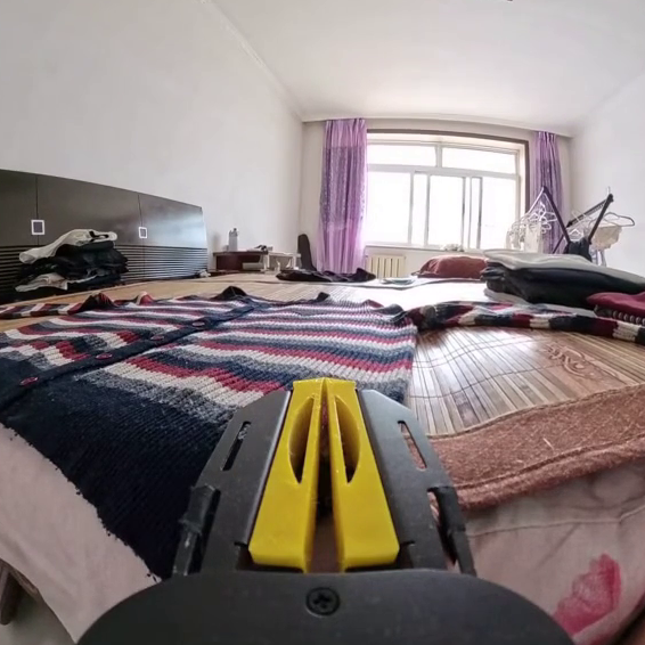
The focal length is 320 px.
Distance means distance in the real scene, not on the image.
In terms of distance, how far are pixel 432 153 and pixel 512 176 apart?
3.550ft

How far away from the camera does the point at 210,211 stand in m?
2.479

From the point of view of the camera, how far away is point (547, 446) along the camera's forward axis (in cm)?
12.1

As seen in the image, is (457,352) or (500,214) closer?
(457,352)

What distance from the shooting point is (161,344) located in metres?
0.358

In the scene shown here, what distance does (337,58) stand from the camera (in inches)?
104.47

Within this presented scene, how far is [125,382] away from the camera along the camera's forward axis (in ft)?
0.715

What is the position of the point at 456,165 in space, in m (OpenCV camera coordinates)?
(1.723, -2.063, 3.743)

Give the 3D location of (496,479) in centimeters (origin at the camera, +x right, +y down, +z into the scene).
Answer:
(7.6, 6.7, 11.8)

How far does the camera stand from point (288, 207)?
3879 millimetres

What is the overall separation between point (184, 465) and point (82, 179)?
1920 mm

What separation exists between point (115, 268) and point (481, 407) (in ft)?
4.360

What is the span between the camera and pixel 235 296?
73.2 cm

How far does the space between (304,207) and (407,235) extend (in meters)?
1.395

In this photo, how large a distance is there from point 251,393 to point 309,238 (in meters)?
4.204

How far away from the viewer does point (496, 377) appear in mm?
212

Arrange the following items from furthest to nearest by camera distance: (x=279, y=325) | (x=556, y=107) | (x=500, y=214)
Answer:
1. (x=500, y=214)
2. (x=556, y=107)
3. (x=279, y=325)

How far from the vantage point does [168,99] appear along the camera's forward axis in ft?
5.992

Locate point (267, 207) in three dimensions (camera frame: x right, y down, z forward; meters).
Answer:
(-0.599, -1.246, 3.376)

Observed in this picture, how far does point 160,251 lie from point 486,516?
85.43 inches

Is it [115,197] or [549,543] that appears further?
[115,197]

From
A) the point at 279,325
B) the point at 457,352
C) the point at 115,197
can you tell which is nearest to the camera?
the point at 457,352

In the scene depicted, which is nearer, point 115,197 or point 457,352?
point 457,352
